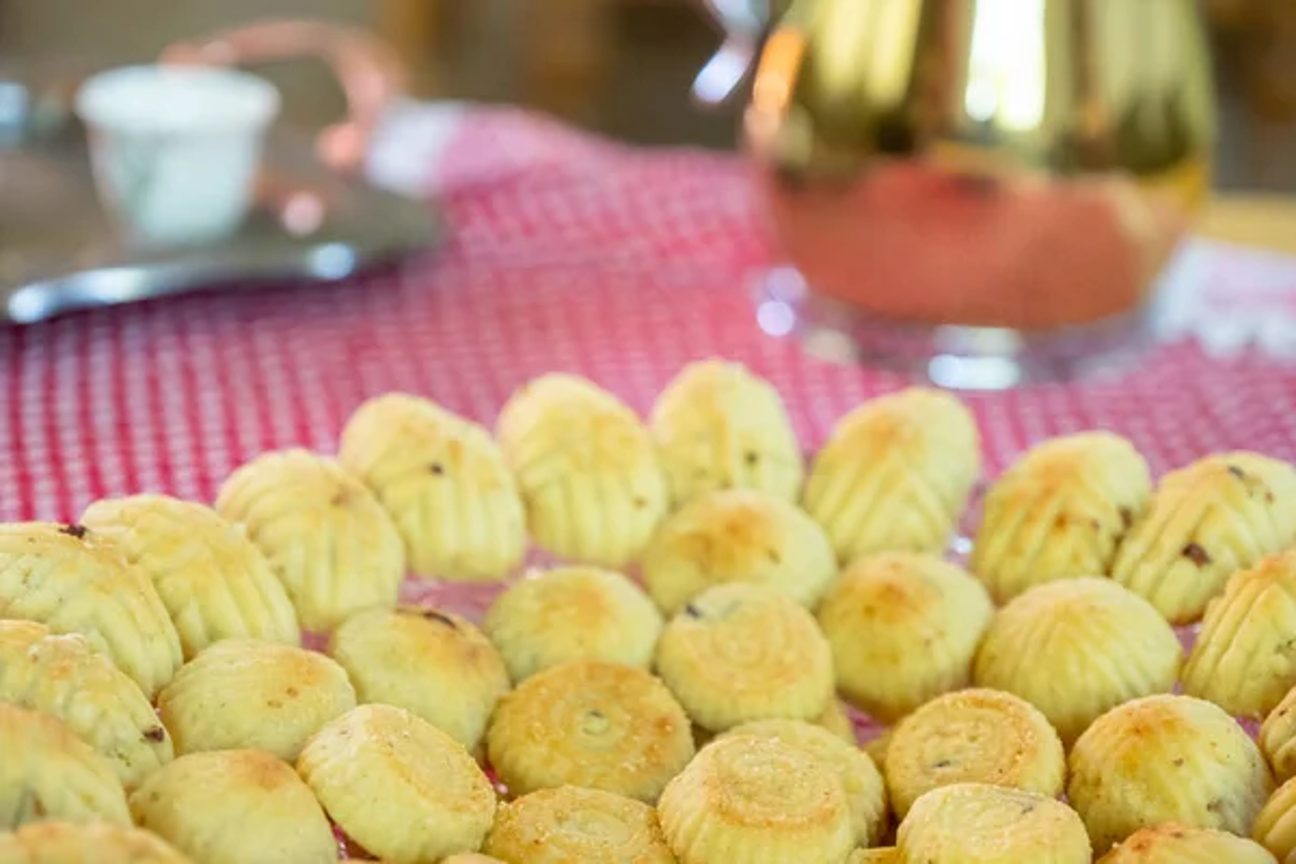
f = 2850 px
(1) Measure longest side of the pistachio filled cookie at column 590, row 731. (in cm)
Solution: 4.0
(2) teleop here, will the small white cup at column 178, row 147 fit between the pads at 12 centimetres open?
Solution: yep
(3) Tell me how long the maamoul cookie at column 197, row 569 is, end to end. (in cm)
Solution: 4.9
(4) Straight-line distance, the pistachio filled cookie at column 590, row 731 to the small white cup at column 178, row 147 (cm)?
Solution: 37.4
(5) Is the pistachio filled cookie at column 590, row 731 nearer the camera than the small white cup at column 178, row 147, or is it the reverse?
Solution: pistachio filled cookie
